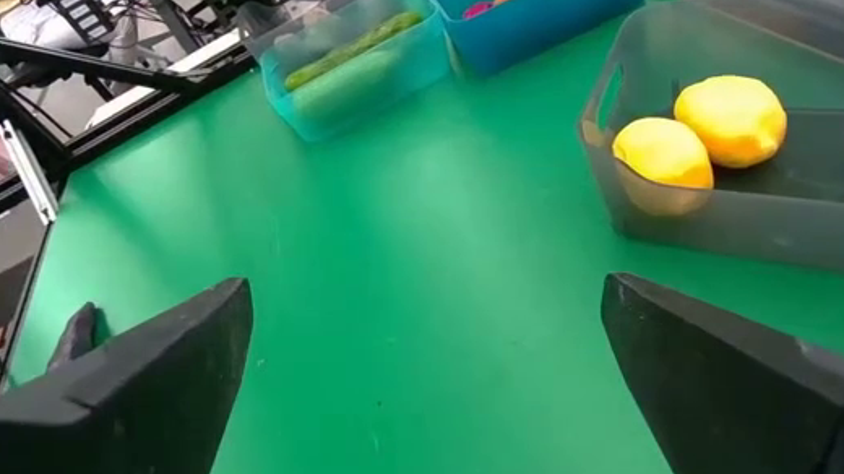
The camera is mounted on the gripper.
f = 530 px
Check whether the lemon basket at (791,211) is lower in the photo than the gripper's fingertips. no
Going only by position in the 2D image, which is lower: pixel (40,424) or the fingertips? pixel (40,424)
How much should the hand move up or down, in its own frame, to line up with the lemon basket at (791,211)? 3.1 centimetres down
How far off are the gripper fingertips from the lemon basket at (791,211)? 24.0 centimetres
